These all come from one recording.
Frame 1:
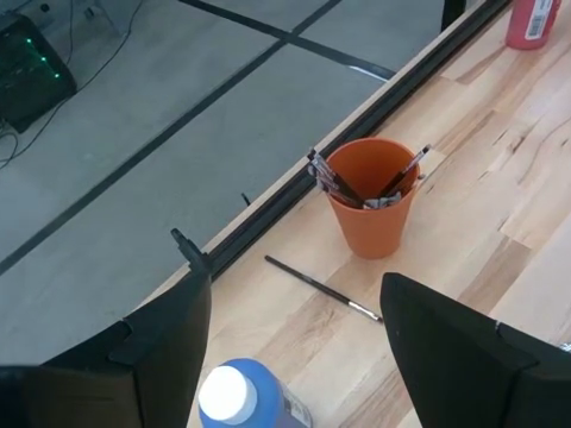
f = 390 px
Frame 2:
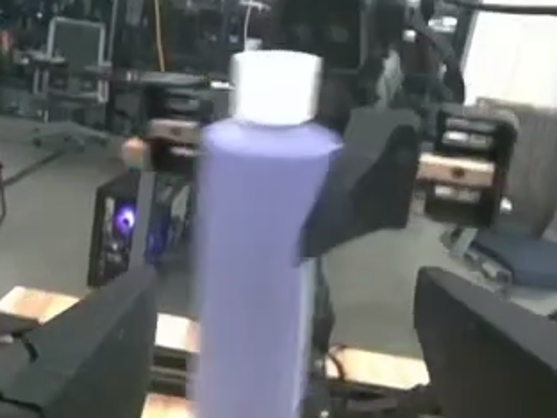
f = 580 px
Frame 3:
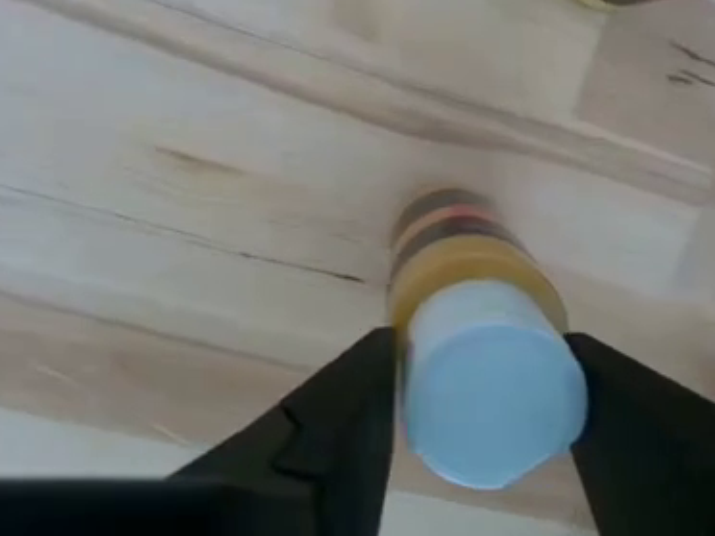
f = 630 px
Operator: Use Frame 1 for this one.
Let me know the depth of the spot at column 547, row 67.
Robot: 0.502 metres.
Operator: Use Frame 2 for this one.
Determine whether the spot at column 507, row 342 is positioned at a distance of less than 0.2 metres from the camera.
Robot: Yep.
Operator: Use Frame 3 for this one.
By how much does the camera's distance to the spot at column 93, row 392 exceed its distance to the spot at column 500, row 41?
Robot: 0.026 metres.
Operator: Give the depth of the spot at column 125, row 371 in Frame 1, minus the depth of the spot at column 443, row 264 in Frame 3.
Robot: -0.068 metres.
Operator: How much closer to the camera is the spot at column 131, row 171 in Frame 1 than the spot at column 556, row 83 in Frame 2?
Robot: 2.714 metres.
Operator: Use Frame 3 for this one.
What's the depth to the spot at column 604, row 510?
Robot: 0.084 metres.
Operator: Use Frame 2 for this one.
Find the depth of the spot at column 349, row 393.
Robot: 0.732 metres.
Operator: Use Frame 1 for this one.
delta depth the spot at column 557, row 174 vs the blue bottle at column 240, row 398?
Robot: 0.217 metres.
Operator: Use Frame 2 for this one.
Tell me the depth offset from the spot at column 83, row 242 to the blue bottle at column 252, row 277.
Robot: -2.970 metres.
